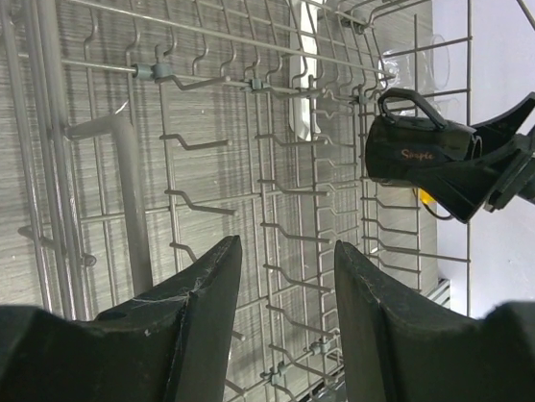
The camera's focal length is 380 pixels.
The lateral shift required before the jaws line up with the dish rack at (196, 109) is 3.5 inches left.
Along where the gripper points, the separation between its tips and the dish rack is 8.5 inches.
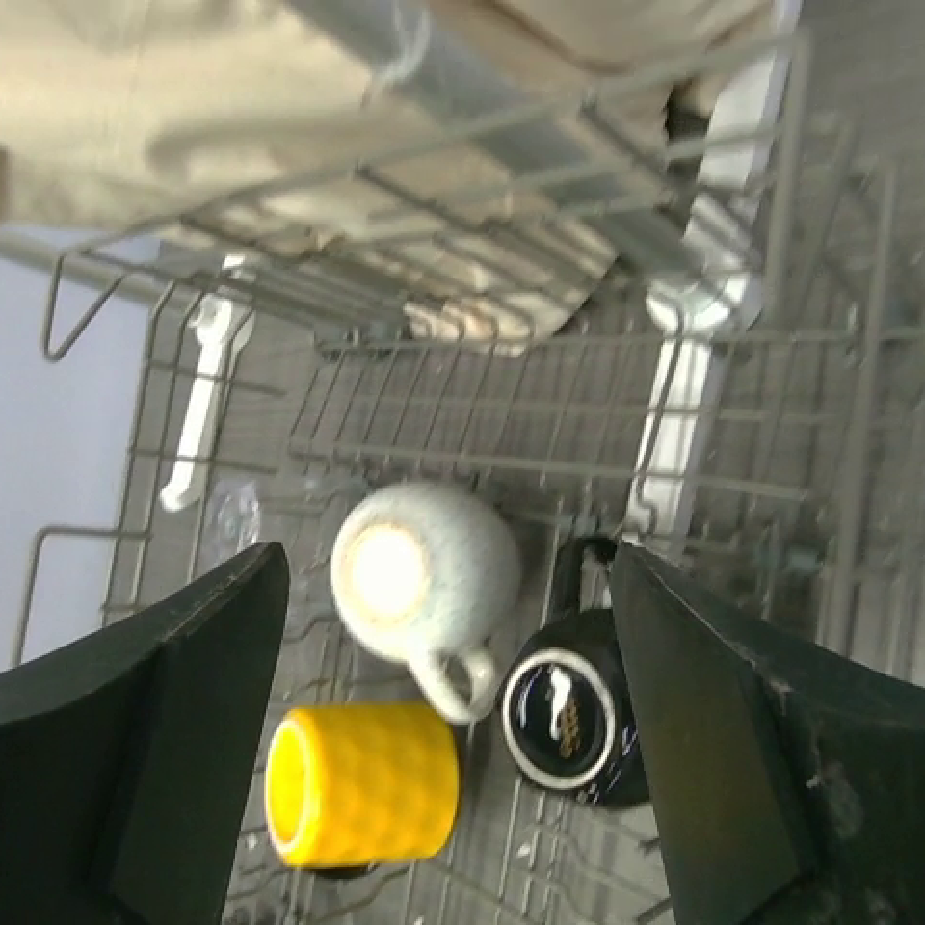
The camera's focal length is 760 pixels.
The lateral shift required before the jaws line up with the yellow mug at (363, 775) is 1.9 inches left.
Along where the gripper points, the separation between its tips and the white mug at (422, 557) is 4.8 inches.
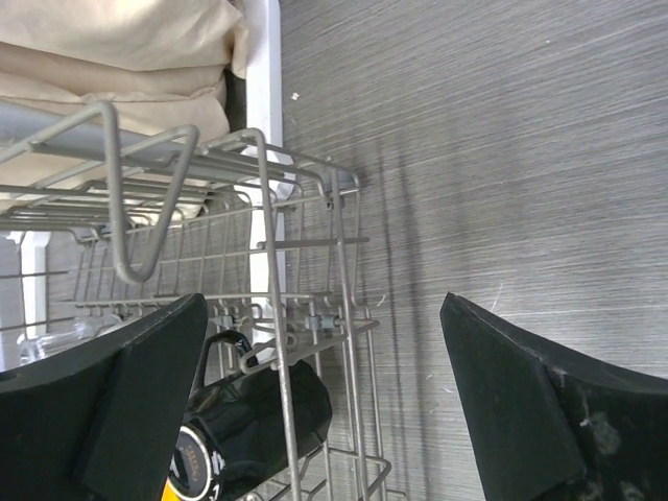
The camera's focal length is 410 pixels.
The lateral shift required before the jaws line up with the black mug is 2.2 inches left.
